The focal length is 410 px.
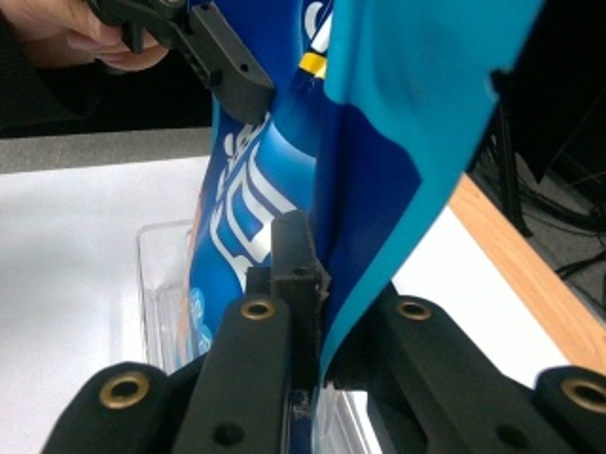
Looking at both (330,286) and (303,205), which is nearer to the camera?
(330,286)

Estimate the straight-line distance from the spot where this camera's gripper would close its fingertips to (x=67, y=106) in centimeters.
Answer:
21.9

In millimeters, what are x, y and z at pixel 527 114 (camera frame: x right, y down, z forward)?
(683, -345, 1310)

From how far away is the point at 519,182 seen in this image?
1.510m

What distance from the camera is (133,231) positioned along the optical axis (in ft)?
1.316

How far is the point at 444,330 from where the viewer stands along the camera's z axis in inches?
2.78

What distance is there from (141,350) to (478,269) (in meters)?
0.324

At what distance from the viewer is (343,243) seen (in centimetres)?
7.9

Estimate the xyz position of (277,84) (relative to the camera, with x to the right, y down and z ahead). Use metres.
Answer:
(-0.009, -0.048, 0.138)

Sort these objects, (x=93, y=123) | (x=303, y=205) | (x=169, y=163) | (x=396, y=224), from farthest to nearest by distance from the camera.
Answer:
(x=93, y=123)
(x=169, y=163)
(x=303, y=205)
(x=396, y=224)

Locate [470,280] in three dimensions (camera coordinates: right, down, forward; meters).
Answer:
(0.161, 0.052, 0.410)

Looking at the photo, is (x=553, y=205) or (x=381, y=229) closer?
(x=381, y=229)

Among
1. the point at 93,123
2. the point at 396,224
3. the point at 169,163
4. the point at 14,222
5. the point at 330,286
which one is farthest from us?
the point at 93,123

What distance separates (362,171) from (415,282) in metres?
0.350

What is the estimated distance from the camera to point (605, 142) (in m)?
1.351

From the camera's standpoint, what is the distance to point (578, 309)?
426mm

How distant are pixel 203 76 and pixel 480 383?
13.0 centimetres

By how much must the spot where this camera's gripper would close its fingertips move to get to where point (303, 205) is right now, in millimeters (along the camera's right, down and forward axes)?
(0, -12, -2)

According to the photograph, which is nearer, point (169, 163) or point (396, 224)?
point (396, 224)

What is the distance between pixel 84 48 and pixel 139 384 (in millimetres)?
201

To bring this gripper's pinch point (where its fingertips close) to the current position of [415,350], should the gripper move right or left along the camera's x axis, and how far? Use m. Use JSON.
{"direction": "right", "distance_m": 0.018}

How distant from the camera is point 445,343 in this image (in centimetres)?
6.7

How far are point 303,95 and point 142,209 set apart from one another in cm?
34.5

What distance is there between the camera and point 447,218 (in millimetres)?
473

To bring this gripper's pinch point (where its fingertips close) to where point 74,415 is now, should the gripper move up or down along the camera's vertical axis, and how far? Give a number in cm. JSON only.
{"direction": "down", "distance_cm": 1.8}

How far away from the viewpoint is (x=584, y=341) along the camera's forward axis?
39.9 cm

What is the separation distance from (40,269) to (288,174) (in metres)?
0.343
